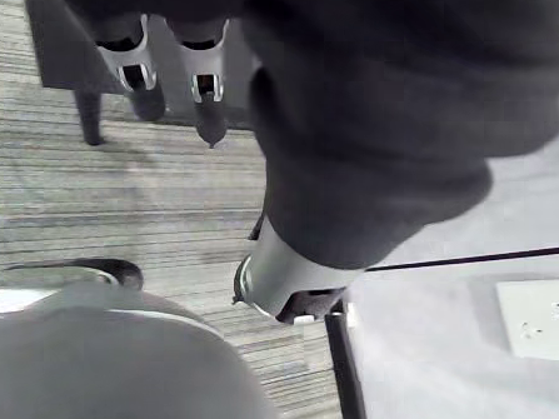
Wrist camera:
> Is it the case that point <148, 215> is closer to the camera than point <509, 184>?
nope
> Along the viewing direction, how far away is point <26, 208> (cm)? Just the number.
57
> Distance from point <374, 210> to point <26, 208> (cm)? Just the number.
65
